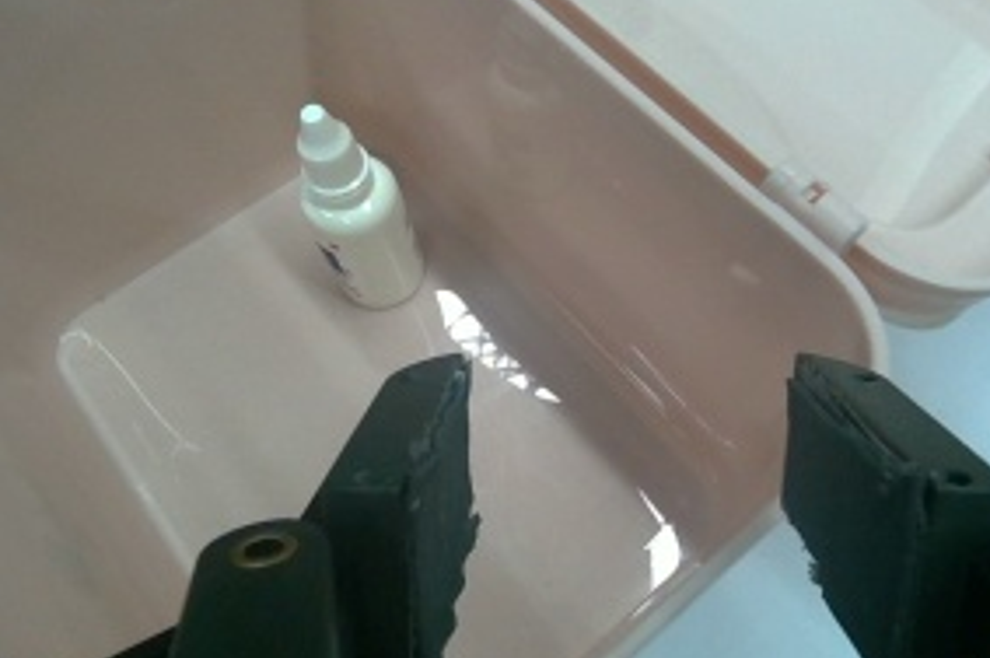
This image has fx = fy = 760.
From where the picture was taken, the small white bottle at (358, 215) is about 0.227 m away.
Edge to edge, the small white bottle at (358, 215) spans 0.028 m.
